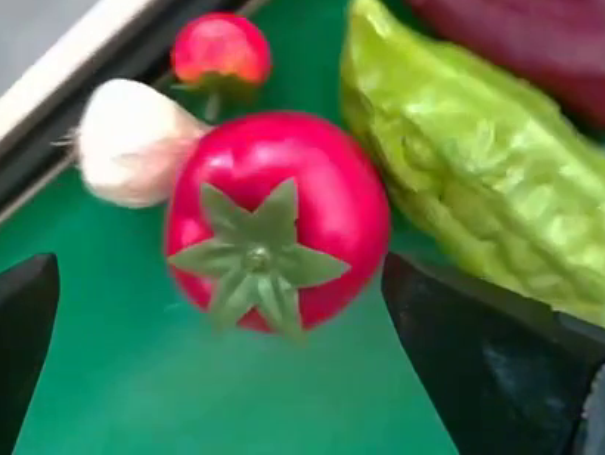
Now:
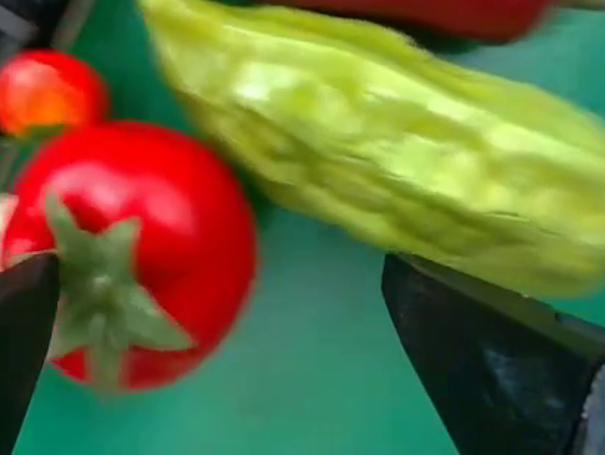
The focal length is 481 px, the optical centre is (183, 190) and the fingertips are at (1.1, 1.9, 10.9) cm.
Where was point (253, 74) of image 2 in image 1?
[426, 95]
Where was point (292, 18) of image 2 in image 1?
[472, 62]
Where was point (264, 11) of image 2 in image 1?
[450, 48]
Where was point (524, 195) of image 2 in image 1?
out of view
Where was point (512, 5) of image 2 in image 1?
out of view
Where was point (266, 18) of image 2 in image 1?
[451, 54]
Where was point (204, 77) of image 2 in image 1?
[379, 82]
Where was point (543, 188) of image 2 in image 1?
out of view
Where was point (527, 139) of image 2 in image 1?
out of view
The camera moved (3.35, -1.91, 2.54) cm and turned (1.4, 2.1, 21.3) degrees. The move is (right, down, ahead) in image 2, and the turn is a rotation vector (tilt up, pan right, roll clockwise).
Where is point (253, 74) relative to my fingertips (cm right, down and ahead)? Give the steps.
Match in image 1: (426, 95)
Lens distortion: small
Without the rotation = (426, 95) rotated by (-1.4, -2.1, -21.3) degrees = (356, 32)
Shift in x = 356 - 253 = 103 px
Pixels from centre = 356 - 183 = 173 px
Depth = (focal length · move right - pixels from centre · move ahead) / shift = (481 · 3.35 - 173 · 2.54) / 103 = (1611.35 - 439.42) / 103 = 1171.93 / 103 = 11.4 cm
Right of the camera = (x - centre x) · depth / focal length = (253 - 183) · 11.4 / 481 = 1.7 cm
Down from the camera = (y - centre y) · depth / focal length = (74 - 190) · 11.4 / 481 = -2.7 cm
From the fingertips = (right, down, depth) - fingertips = (1.7, -2.7, 11.4) - (1.1, 1.9, 10.9) = (0.6, -4.6, 0.5) cm
Between the fingers? no
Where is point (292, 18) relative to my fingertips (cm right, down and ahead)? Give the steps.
Match in image 1: (472, 62)
Lens distortion: small
Without the rotation = (472, 62) rotated by (-1.4, -2.1, -21.3) degrees = (385, -14)
Shift in x = 385 - 292 = 93 px
Pixels from centre = 385 - 183 = 202 px
Depth = (focal length · move right - pixels from centre · move ahead) / shift = (481 · 3.35 - 202 · 2.54) / 93 = (1611.35 - 513.08) / 93 = 1098.27 / 93 = 11.8 cm
Right of the camera = (x - centre x) · depth / focal length = (292 - 183) · 11.8 / 481 = 2.7 cm
Down from the camera = (y - centre y) · depth / focal length = (18 - 190) · 11.8 / 481 = -4.2 cm
From the fingertips = (right, down, depth) - fingertips = (2.7, -4.2, 11.8) - (1.1, 1.9, 10.9) = (1.6, -6.1, 0.9) cm
Between the fingers? no
